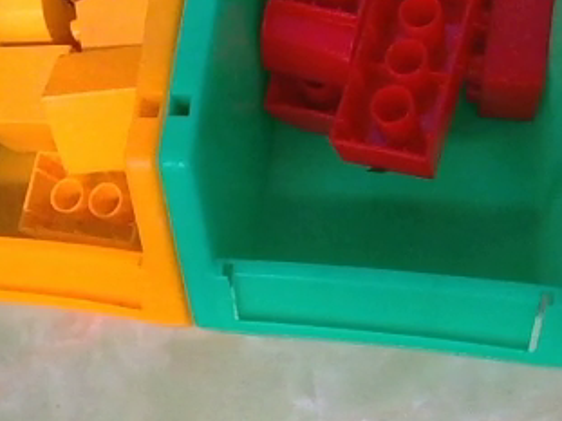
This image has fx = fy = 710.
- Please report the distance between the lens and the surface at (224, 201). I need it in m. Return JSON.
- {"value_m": 0.218}
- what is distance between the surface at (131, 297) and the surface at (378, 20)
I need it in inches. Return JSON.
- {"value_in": 4.7}
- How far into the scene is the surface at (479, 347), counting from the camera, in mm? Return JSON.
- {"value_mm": 205}
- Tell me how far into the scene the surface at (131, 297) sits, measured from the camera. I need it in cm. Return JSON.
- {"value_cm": 23.1}
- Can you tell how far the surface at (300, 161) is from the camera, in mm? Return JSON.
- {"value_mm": 265}
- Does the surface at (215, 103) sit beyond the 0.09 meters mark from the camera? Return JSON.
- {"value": true}
